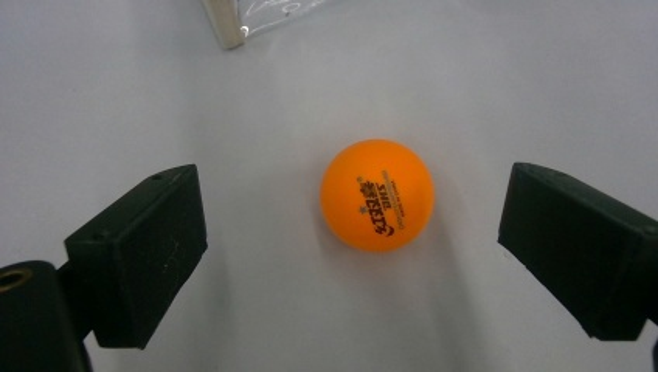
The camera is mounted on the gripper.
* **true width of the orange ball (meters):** 0.04
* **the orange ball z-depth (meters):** 0.10
